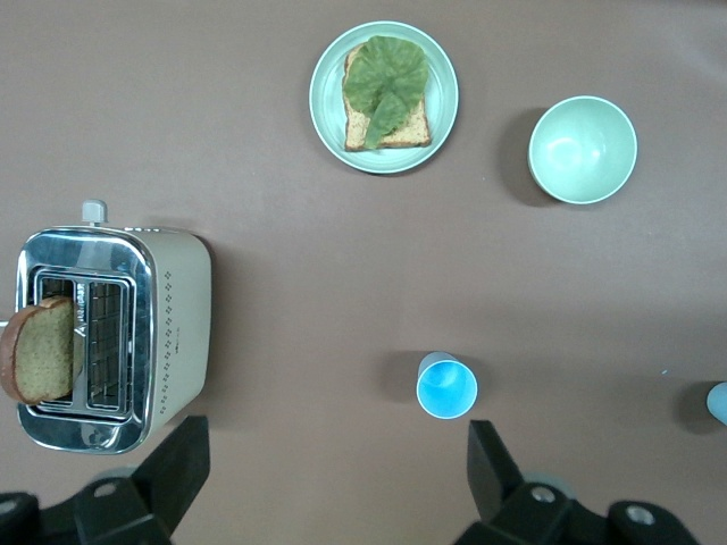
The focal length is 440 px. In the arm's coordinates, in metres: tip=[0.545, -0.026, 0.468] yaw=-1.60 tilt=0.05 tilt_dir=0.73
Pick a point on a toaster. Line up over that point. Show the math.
Toaster: pixel (138, 283)
Where the gripper would land: (372, 303)
Gap right in the image ≈ -0.241 m
Gap up in the image ≈ 0.045 m
Image right, in the arm's axes = (cos(yaw), sin(yaw)) = (cos(-1.60), sin(-1.60)) = (-0.029, -1.000)
Image up, in the arm's axes = (-sin(yaw), cos(yaw)) = (1.000, -0.029)
Move = gap right × image right + gap up × image up = -0.241 × (-0.029, -1.000) + 0.045 × (1.000, -0.029) = (0.052, 0.240) m
Goal = tip + move = (0.545, -0.026) + (0.052, 0.240) = (0.597, 0.214) m
Distance to move = √(0.052² + 0.240²) = 0.246 m
Lined up before moving (within 0.02 m)? 0.246 ≥ 0.02, so no
